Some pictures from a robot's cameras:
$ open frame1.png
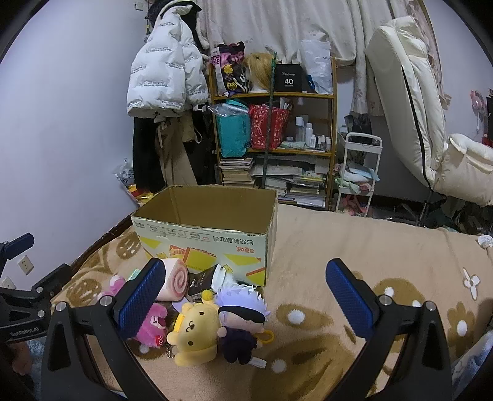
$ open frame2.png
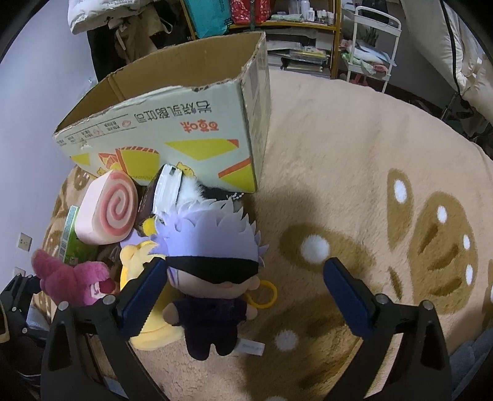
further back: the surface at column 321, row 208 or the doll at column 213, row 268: The surface at column 321, row 208.
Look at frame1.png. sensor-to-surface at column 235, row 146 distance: 103.3 cm.
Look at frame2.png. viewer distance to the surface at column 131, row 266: 13.0 cm.
